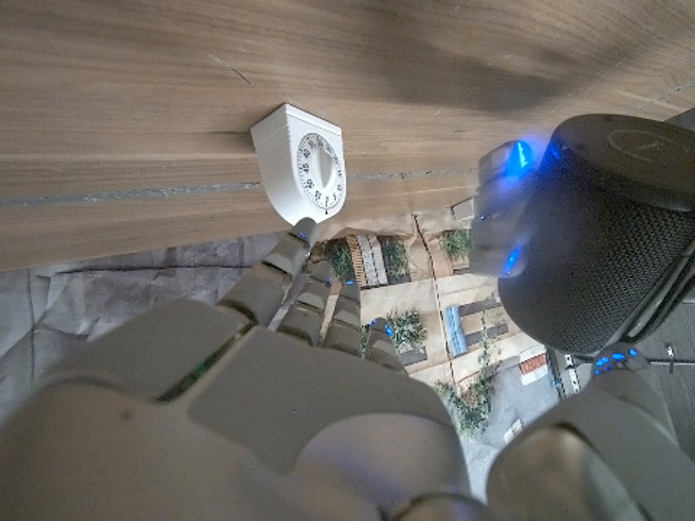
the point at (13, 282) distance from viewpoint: 19.9 inches.
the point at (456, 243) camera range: 37.4 inches.
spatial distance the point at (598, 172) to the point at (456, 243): 33.2 inches.
